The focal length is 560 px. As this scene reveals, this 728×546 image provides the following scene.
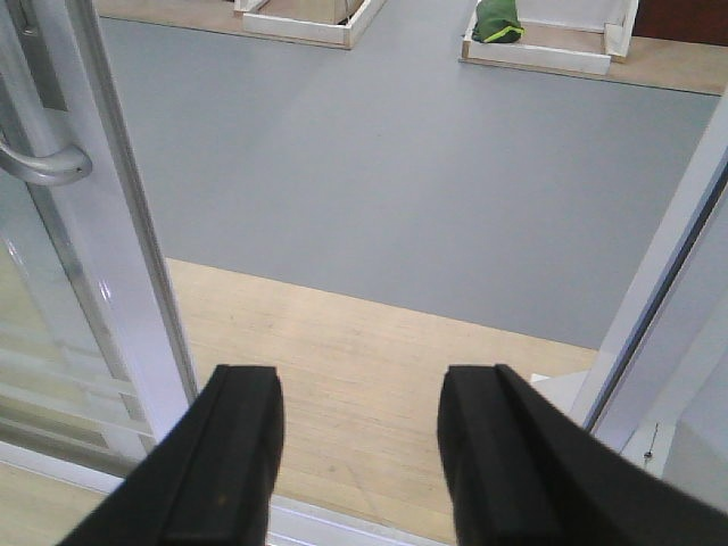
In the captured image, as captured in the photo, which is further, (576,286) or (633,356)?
(576,286)

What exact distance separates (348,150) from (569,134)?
854 millimetres

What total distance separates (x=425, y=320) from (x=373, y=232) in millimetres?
349

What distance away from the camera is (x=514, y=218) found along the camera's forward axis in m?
1.730

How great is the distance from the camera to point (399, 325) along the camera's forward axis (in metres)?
1.373

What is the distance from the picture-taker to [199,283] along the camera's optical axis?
1447mm

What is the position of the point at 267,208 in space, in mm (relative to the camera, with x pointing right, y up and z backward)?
(-283, 137, -1684)

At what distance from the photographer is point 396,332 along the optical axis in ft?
4.449

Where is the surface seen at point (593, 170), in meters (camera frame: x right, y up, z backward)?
(0.804, 0.295, -1.972)

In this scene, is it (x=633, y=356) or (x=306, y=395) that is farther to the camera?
(x=306, y=395)

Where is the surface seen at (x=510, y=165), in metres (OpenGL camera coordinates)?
(0.510, 0.308, -1.948)

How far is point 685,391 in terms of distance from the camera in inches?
17.27

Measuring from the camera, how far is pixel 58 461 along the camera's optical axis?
100.0 centimetres

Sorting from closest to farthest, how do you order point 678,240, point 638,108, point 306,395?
point 678,240 → point 306,395 → point 638,108

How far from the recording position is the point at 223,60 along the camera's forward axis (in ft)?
8.304

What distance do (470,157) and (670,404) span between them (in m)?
1.587

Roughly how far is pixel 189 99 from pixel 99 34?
196.4 cm

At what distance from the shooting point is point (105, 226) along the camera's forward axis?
55.2 cm

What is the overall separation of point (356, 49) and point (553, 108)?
955 mm

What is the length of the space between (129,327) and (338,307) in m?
0.770

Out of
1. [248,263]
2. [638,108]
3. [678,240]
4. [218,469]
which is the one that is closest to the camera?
[218,469]

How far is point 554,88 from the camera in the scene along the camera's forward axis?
7.965ft

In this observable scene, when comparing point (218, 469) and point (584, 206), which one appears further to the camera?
point (584, 206)
